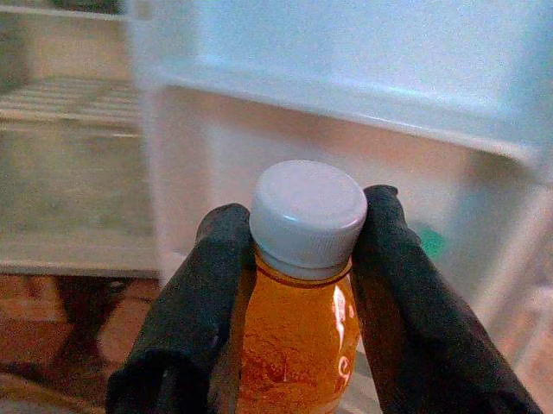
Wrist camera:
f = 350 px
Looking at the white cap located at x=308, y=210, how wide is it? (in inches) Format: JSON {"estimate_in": 1.0}
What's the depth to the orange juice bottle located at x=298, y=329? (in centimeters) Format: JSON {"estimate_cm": 9.6}
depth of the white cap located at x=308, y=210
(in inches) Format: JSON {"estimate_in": 3.1}
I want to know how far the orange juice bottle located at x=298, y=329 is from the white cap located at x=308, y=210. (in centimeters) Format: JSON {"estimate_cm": 3.8}
